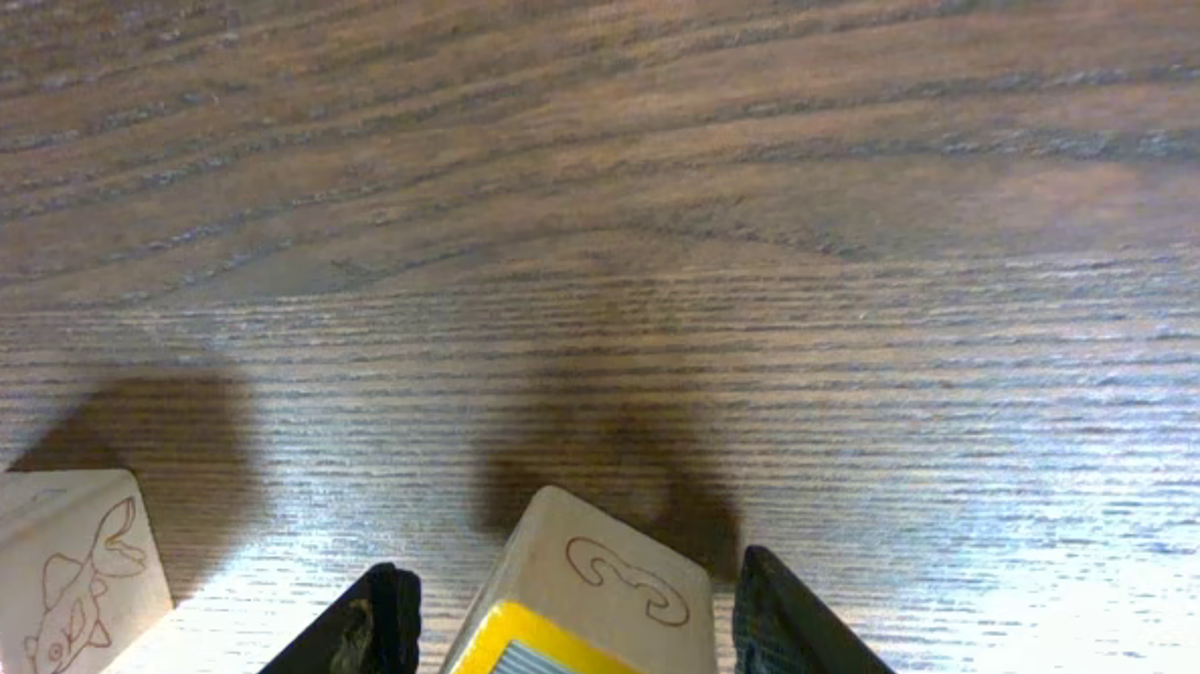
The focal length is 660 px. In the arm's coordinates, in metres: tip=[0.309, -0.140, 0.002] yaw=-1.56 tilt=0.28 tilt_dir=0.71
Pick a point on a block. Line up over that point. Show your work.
Block: pixel (37, 590)
Where the gripper would land: (546, 597)
Gap right in the picture ≈ -0.075 m
Gap up in the picture ≈ -0.001 m
Picture right, in the arm's axes = (cos(yaw), sin(yaw)) = (cos(-1.56), sin(-1.56)) = (0.011, -1.000)
Picture up, in the arm's axes = (-sin(yaw), cos(yaw)) = (1.000, 0.011)
Move = gap right · picture right + gap up · picture up = -0.075 · (0.011, -1.000) + (-0.001) · (1.000, 0.011) = (-0.002, 0.075) m
New position = tip + move = (0.309, -0.140) + (-0.002, 0.075) = (0.307, -0.065) m
Length of the move = √((-0.002)² + 0.075²) = 0.075 m
Lined up to begin with (within 0.02 m)? 0.075 ≥ 0.02, so no
